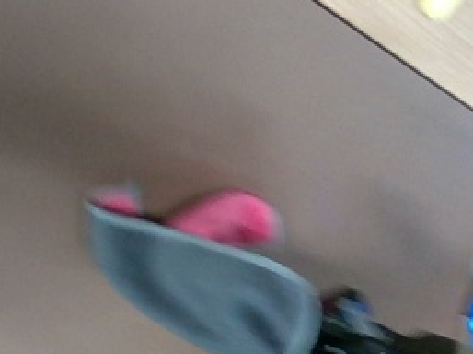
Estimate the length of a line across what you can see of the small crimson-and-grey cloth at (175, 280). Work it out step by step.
Actual span: about 18.2 cm
Edges: (93, 247), (315, 336)
Span in the image = sqrt((315 - 93)^2 + (336 - 247)^2) = 239 px
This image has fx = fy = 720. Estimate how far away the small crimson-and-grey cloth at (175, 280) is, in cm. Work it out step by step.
Distance from the camera = focal length * actual span / span in the image = 720 * 18.2 / 239 = 54.8 cm
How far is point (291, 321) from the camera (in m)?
0.510
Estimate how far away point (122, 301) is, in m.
0.617
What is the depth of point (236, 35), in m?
0.494
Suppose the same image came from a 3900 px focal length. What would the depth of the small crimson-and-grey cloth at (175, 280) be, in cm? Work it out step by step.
Distance from the camera = focal length * actual span / span in the image = 3900 * 18.2 / 239 = 297.0 cm
